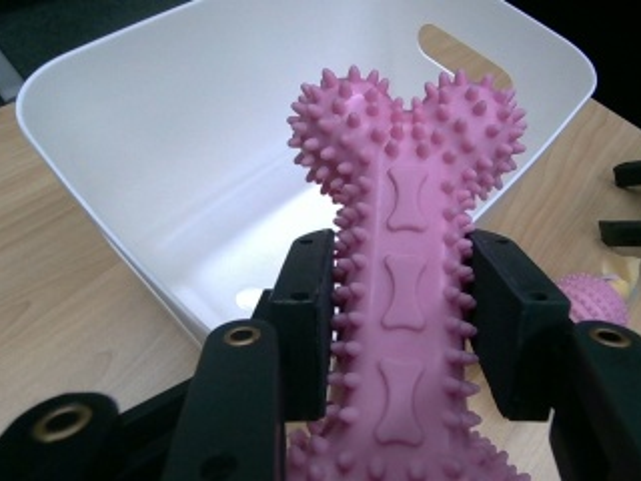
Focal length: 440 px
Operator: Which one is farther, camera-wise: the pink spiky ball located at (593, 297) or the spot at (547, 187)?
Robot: Of the two, the pink spiky ball located at (593, 297) and the spot at (547, 187), the farther is the spot at (547, 187).
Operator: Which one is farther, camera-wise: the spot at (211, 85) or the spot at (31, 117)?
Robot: Of the two, the spot at (211, 85) and the spot at (31, 117), the farther is the spot at (211, 85).
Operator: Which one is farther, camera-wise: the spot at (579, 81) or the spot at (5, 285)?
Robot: Of the two, the spot at (579, 81) and the spot at (5, 285), the farther is the spot at (5, 285).
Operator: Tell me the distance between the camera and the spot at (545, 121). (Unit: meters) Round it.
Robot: Seen from the camera, the spot at (545, 121) lies at a depth of 0.27 m.
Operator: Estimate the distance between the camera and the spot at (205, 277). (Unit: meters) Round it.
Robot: The camera is separated from the spot at (205, 277) by 0.31 m.
